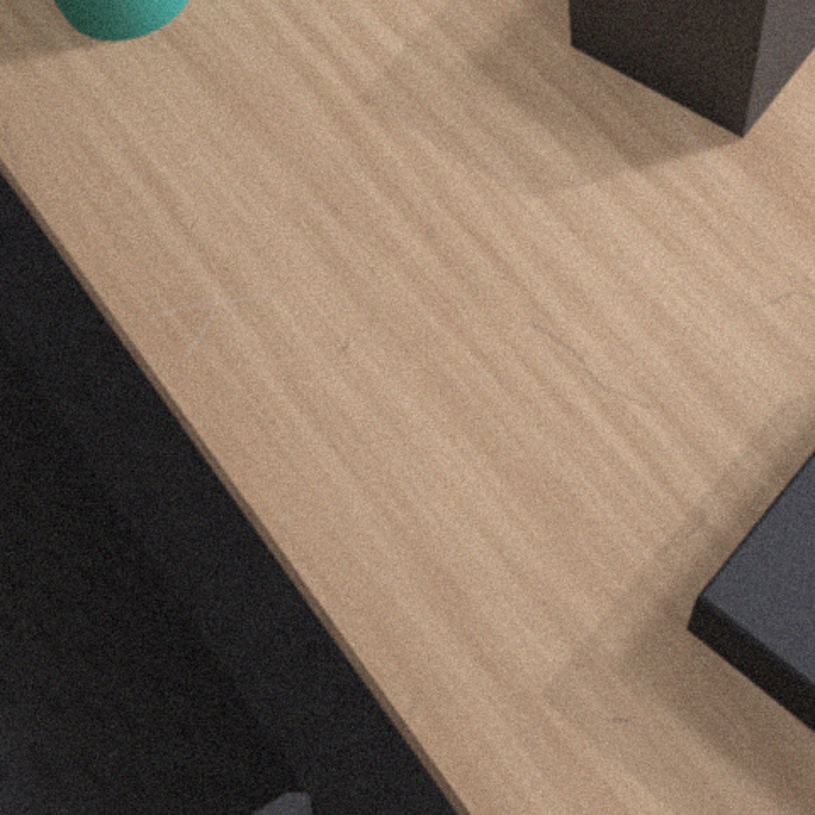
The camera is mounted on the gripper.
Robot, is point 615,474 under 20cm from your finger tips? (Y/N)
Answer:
Y
